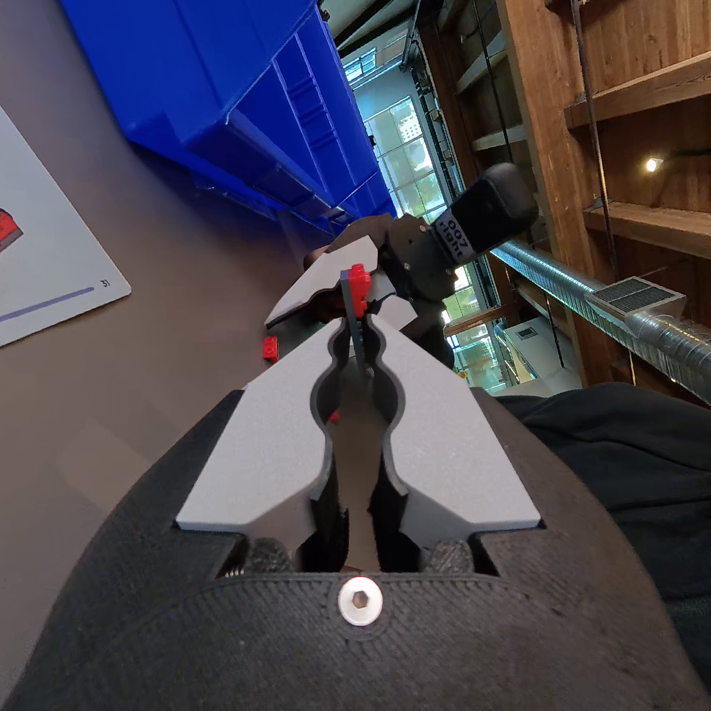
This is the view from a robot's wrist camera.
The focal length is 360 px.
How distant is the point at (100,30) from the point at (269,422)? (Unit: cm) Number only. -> 19.3
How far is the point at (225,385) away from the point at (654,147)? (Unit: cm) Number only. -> 485.2
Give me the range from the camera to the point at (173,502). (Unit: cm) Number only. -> 6.8
